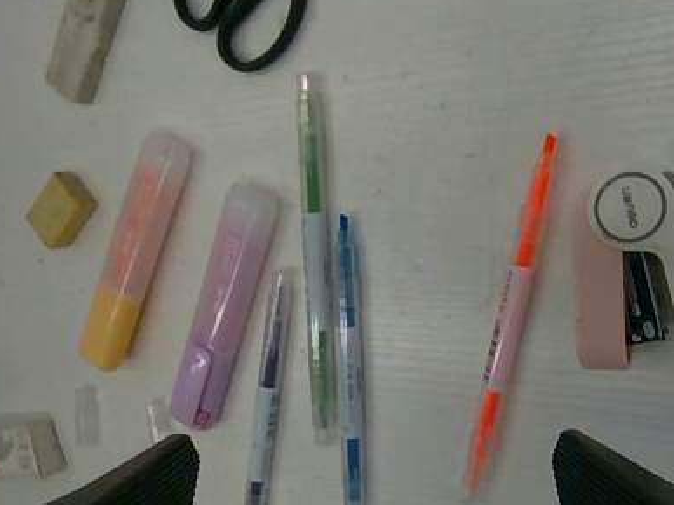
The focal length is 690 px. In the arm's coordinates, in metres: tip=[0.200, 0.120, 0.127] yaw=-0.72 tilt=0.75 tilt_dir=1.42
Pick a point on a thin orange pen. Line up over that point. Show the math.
Thin orange pen: at (509, 331)
Going straight down, the gripper lands at: (519, 323)
Offset right in the image ≈ -0.004 m
Offset up in the image ≈ -0.003 m
Image right, in the arm's axes = (cos(yaw), sin(yaw)) = (cos(-0.72), sin(-0.72)) = (0.752, -0.659)
Image up, in the arm's axes = (-sin(yaw), cos(yaw)) = (0.659, 0.752)
Move = offset right × image right + offset up × image up = -0.004 × (0.752, -0.659) + (-0.003) × (0.659, 0.752) = (-0.005, 0.000) m
Target = tip + move = (0.200, 0.120) + (-0.005, 0.000) = (0.195, 0.120) m
Length of the move = √((-0.005)² + 0.000²) = 0.005 m
Lined up already (within 0.02 m)? 0.005 < 0.02, so yes
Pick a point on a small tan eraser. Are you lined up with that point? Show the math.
Small tan eraser: at (94, 4)
Going straight down, the gripper lands at: (519, 323)
Offset right in the image ≈ -0.188 m
Offset up in the image ≈ 0.124 m
Image right, in the arm's axes = (cos(yaw), sin(yaw)) = (cos(-0.72), sin(-0.72)) = (0.752, -0.659)
Image up, in the arm's axes = (-sin(yaw), cos(yaw)) = (0.659, 0.752)
Move = offset right × image right + offset up × image up = -0.188 × (0.752, -0.659) + 0.124 × (0.659, 0.752) = (-0.060, 0.217) m
Target = tip + move = (0.200, 0.120) + (-0.060, 0.217) = (0.140, 0.337) m
Length of the move = √((-0.060)² + 0.217²) = 0.225 m
Lined up (within 0.02 m)? 0.225 ≥ 0.02, so no
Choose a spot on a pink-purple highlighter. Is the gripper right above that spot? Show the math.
Pink-purple highlighter: at (249, 213)
Going straight down, the gripper lands at: (519, 323)
Offset right in the image ≈ -0.113 m
Offset up in the image ≈ 0.036 m
Image right, in the arm's axes = (cos(yaw), sin(yaw)) = (cos(-0.72), sin(-0.72)) = (0.752, -0.659)
Image up, in the arm's axes = (-sin(yaw), cos(yaw)) = (0.659, 0.752)
Move = offset right × image right + offset up × image up = -0.113 × (0.752, -0.659) + 0.036 × (0.659, 0.752) = (-0.061, 0.102) m
Target = tip + move = (0.200, 0.120) + (-0.061, 0.102) = (0.139, 0.222) m
Length of the move = √((-0.061)² + 0.102²) = 0.119 m
Lined up (within 0.02 m)? 0.119 ≥ 0.02, so no
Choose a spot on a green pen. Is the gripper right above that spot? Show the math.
Green pen: at (310, 126)
Going straight down, the gripper lands at: (519, 323)
Offset right in the image ≈ -0.086 m
Offset up in the image ≈ 0.071 m
Image right, in the arm's axes = (cos(yaw), sin(yaw)) = (cos(-0.72), sin(-0.72)) = (0.752, -0.659)
Image up, in the arm's axes = (-sin(yaw), cos(yaw)) = (0.659, 0.752)
Move = offset right × image right + offset up × image up = -0.086 × (0.752, -0.659) + 0.071 × (0.659, 0.752) = (-0.018, 0.110) m
Target = tip + move = (0.200, 0.120) + (-0.018, 0.110) = (0.182, 0.230) m
Length of the move = √((-0.018)² + 0.110²) = 0.111 m
Lined up (within 0.02 m)? 0.111 ≥ 0.02, so no
